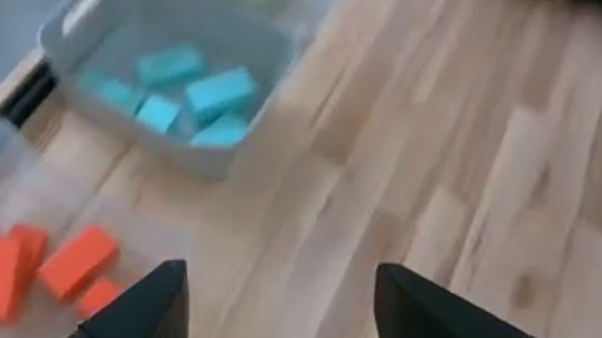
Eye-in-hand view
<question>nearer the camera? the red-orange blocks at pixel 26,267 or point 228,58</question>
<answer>red-orange blocks at pixel 26,267</answer>
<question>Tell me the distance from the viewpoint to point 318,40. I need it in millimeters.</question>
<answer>613</answer>
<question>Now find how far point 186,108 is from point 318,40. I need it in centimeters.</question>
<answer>17.5</answer>
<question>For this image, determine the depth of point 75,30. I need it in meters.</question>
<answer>0.490</answer>
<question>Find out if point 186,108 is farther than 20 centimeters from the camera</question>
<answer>yep</answer>
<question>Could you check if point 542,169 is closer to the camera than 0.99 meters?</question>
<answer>yep</answer>
